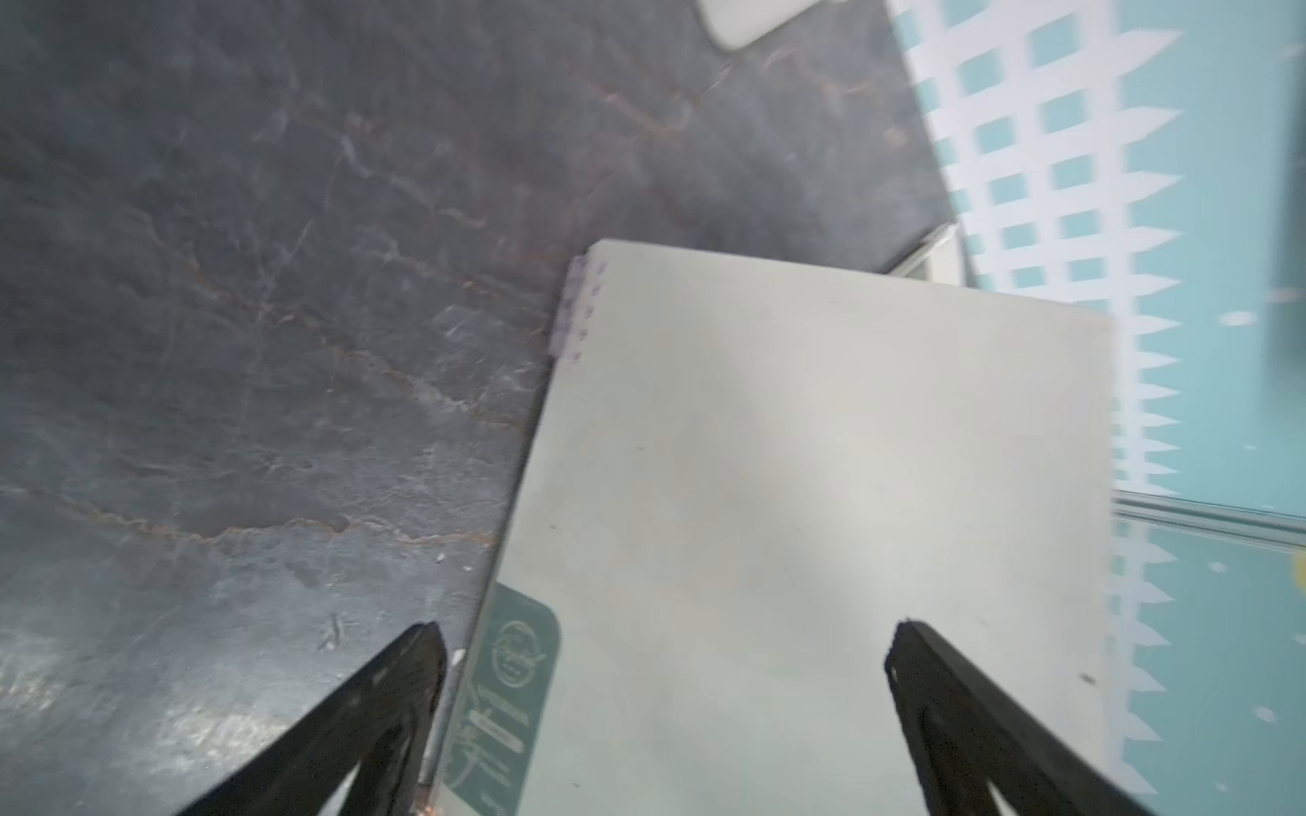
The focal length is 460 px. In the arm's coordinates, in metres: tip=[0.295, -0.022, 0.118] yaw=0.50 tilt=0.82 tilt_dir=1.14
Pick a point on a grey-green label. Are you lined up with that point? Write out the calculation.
Grey-green label: at (500, 706)
Spot straight below the gripper: (478, 531)
Error right in the picture ≈ 0.001 m
Error up in the picture ≈ -0.058 m
Picture right, in the arm's axes = (cos(yaw), sin(yaw)) = (cos(0.50), sin(0.50)) = (0.878, 0.479)
Picture up, in the arm's axes = (-sin(yaw), cos(yaw)) = (-0.479, 0.878)
Move = error right * picture right + error up * picture up = 0.001 * (0.878, 0.479) + (-0.058) * (-0.479, 0.878) = (0.029, -0.050) m
Goal = tip + move = (0.295, -0.022) + (0.029, -0.050) = (0.324, -0.072) m
Length of the move = sqrt(0.029^2 + (-0.050)^2) = 0.058 m
Lined up (within 0.02 m)? 0.058 >= 0.02, so no
